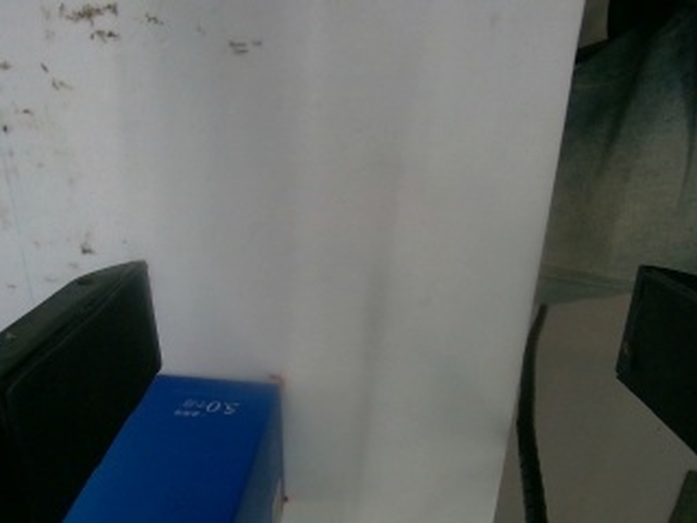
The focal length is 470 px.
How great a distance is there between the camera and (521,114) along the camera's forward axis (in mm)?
238

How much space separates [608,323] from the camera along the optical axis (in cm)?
101.0

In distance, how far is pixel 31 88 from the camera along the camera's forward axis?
0.24 m

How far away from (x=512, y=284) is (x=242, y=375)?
0.17 meters

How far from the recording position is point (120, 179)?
259mm

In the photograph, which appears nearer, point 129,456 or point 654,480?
point 129,456

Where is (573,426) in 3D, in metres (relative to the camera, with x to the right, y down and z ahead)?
(0.522, 0.381, 1.100)

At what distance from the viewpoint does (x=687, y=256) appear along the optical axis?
36.8 centimetres

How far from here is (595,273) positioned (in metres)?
0.38

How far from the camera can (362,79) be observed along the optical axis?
0.24 metres

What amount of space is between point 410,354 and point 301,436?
0.09m

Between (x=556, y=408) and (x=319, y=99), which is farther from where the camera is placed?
(x=556, y=408)

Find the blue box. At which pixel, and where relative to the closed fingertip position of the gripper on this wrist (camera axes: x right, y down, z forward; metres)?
[194,447], offset (-0.085, 0.086, 0.123)

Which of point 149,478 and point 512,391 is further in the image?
point 512,391

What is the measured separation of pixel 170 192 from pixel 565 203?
284 millimetres

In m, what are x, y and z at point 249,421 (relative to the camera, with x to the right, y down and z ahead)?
(-0.054, 0.087, 0.257)

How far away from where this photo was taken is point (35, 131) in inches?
9.91

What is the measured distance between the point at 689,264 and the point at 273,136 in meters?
0.34
